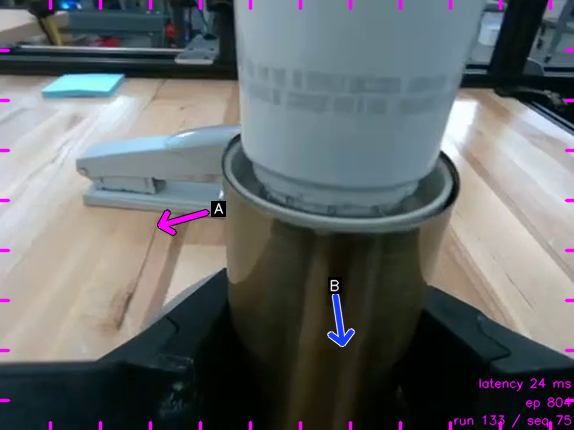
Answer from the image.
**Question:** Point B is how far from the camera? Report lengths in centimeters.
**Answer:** about 6.5 centimeters

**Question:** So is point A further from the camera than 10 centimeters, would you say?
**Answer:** yes

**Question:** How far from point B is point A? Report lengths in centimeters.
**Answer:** about 19.3 centimeters

